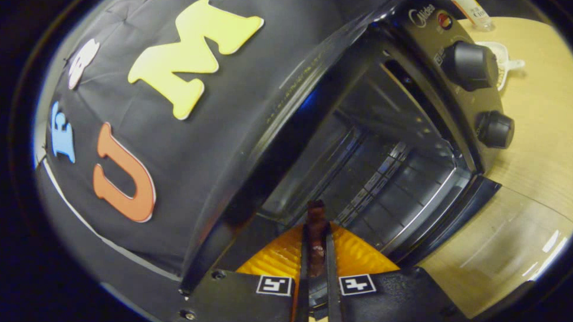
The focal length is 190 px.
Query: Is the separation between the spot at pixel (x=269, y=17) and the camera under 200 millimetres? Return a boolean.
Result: false
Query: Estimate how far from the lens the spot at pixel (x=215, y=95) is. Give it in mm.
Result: 434
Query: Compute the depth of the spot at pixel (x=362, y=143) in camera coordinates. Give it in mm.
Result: 260
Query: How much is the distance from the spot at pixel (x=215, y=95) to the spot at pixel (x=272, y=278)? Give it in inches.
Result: 18.7
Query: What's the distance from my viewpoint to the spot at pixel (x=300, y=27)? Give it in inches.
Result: 15.3
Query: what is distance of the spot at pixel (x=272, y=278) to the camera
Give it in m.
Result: 0.068
